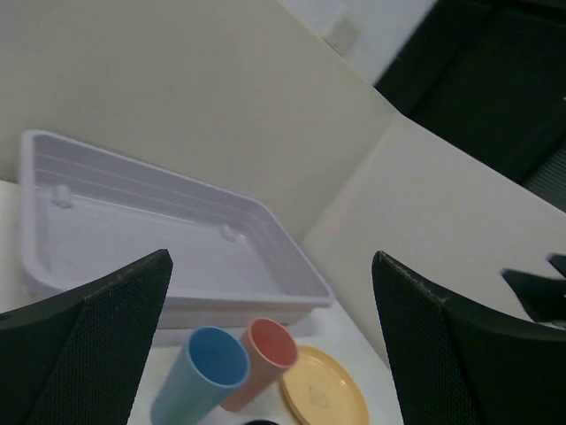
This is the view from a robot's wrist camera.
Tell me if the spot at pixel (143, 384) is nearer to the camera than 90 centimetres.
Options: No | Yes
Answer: Yes
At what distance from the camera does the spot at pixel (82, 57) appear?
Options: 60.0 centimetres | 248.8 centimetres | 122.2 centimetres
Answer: 60.0 centimetres
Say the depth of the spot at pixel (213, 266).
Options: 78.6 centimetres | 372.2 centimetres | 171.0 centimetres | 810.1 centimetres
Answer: 78.6 centimetres
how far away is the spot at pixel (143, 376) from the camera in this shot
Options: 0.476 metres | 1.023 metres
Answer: 0.476 metres
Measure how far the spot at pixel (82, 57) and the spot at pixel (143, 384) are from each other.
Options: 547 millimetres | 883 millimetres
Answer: 547 millimetres
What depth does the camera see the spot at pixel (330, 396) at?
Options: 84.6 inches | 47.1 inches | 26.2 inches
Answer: 26.2 inches
